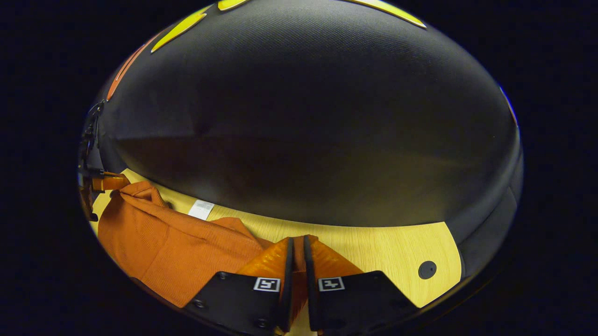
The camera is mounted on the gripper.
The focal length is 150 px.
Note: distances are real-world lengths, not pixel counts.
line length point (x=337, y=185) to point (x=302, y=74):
13.3 centimetres
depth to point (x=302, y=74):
8.5 centimetres
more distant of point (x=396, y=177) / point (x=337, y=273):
point (x=396, y=177)
